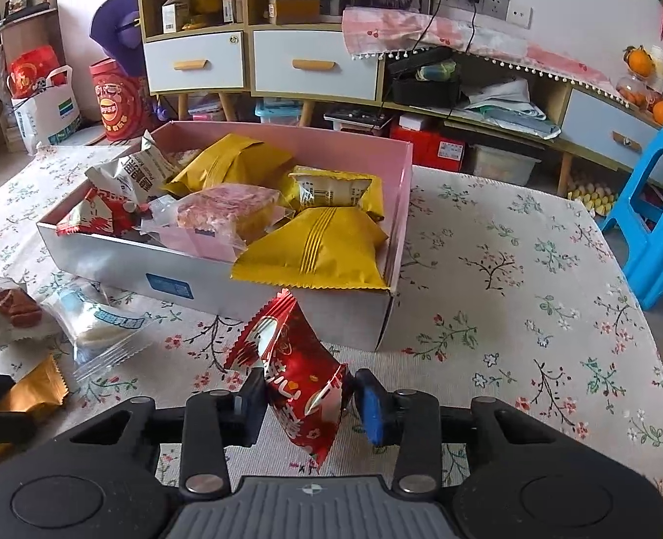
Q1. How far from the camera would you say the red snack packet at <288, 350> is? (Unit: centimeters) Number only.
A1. 13.0

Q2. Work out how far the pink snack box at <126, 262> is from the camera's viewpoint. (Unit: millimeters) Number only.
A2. 197

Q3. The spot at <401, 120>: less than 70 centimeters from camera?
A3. No

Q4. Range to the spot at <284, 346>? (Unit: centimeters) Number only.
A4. 13.1

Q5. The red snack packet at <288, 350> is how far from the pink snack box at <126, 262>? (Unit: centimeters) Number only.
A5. 13.2

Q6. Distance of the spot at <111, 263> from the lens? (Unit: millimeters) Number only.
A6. 202

